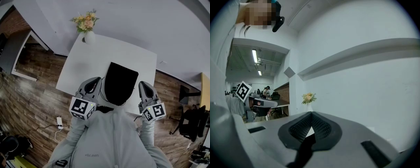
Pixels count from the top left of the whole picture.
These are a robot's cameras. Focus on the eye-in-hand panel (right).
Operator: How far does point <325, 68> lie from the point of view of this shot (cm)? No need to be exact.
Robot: 79 cm.
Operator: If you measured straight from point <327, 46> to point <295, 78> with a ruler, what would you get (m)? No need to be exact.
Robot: That's roughly 0.86 m.
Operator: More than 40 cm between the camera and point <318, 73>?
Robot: Yes
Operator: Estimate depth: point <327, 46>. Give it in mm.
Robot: The camera is 595 mm from point <327, 46>.
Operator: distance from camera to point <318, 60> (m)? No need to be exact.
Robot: 0.70 m.
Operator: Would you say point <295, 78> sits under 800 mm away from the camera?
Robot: No
